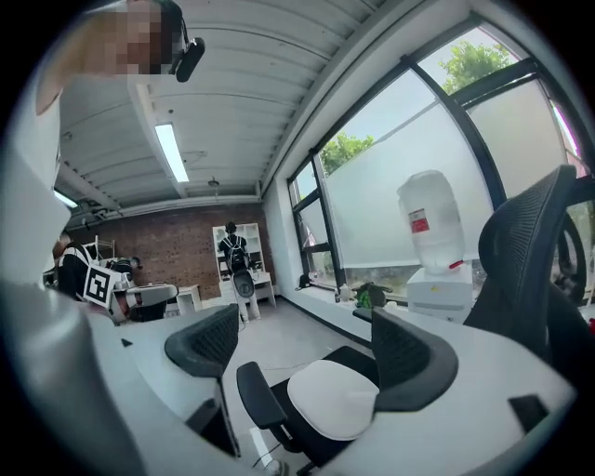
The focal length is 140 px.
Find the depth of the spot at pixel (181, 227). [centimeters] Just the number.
260.3
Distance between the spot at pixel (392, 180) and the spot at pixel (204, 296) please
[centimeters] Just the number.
378.0
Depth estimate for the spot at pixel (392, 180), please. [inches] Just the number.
44.6
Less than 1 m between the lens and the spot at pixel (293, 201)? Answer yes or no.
no
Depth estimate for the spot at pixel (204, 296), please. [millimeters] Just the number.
2603
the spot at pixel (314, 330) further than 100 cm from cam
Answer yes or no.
yes
